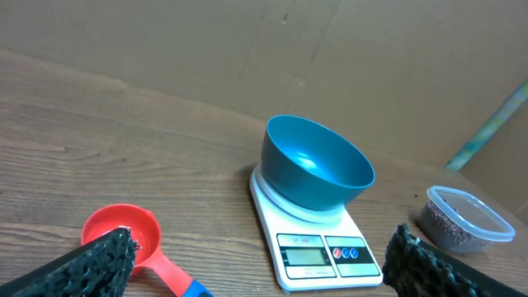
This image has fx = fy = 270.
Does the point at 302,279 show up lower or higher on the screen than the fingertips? lower
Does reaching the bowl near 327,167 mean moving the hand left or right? right
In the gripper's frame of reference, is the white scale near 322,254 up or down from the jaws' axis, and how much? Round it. down by 19 cm
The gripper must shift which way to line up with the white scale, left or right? right
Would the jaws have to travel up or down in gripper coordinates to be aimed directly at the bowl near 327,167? down
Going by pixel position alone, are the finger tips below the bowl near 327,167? yes
